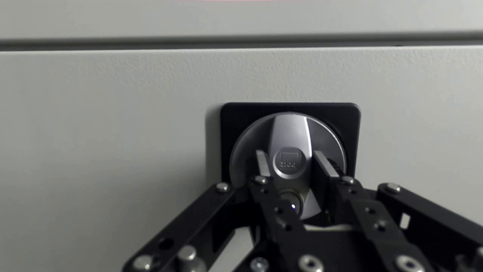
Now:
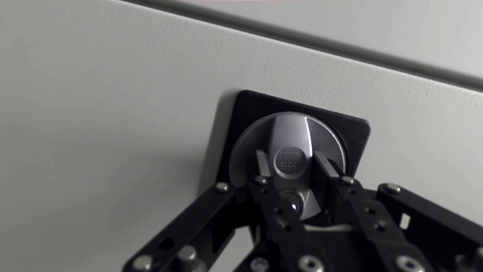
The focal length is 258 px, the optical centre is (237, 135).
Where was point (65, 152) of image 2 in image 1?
[81, 198]
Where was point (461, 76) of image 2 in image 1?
[443, 34]
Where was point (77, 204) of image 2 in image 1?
[104, 243]
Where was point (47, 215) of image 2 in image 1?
[80, 258]
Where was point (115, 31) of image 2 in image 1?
[96, 79]
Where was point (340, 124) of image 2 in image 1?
[328, 114]
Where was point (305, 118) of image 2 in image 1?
[291, 116]
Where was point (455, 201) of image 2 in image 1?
[471, 163]
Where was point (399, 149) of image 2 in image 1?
[396, 124]
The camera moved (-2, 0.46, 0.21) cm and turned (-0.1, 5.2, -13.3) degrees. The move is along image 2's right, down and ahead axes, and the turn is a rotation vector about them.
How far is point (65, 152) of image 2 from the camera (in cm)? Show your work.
Same point in image 1: (81, 198)
Lens distortion: small
Without the rotation = (81, 198) rotated by (0.1, -5.2, 13.3) degrees = (36, 159)
Shift in x = 36 - 65 = -29 px
Pixels from centre = 36 - 237 = -201 px
Depth = (focal length · move right - pixels from centre · move ahead) / shift = (258 · (-2) - (-201) · 0.21) / (-29) = (-516 - (-42.21)) / (-29) = -473.79 / (-29) = 16.3 cm
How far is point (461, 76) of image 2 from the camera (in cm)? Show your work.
Same point in image 1: (443, 34)
Lens distortion: small
Without the rotation = (443, 34) rotated by (0.1, -5.2, 13.3) degrees = (423, 84)
Shift in x = 423 - 461 = -38 px
Pixels from centre = 423 - 237 = 186 px
Depth = (focal length · move right - pixels from centre · move ahead) / shift = (258 · (-2) - 186 · 0.21) / (-38) = (-516 - 39.06) / (-38) = -555.06 / (-38) = 14.6 cm
